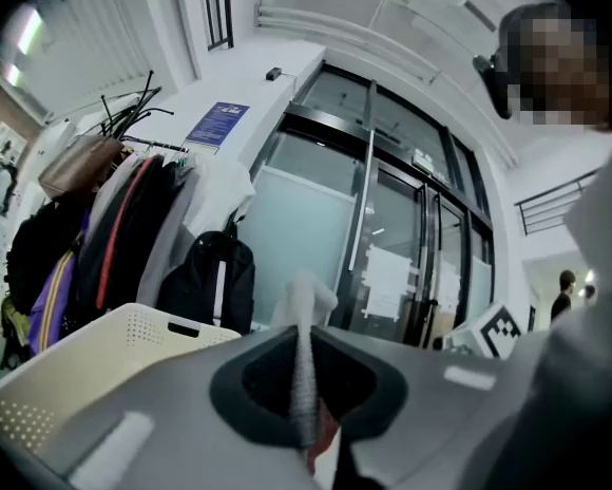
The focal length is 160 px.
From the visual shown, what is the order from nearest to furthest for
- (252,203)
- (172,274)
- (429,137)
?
(172,274), (252,203), (429,137)

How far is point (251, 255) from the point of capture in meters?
0.643

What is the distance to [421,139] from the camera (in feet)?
6.864

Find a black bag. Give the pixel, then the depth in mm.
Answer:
(206, 283), 489 mm

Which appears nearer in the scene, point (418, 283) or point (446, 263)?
point (418, 283)

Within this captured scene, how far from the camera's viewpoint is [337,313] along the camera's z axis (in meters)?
1.077

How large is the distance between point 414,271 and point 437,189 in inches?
45.48

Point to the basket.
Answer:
(94, 362)

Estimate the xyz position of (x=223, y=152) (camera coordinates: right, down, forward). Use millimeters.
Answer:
(-511, -580, 840)

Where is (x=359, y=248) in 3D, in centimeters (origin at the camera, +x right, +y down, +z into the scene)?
(42.8, 2.9, 124.4)

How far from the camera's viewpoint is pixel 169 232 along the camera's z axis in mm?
460

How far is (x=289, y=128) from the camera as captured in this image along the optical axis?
1457mm

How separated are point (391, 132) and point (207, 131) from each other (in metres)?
2.515

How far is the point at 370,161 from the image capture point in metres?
1.361

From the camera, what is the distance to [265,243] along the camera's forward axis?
1.156 metres

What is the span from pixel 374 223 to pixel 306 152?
92.6 centimetres

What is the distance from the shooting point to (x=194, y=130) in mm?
828

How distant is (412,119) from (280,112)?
2583 mm

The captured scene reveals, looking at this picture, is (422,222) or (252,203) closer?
(252,203)
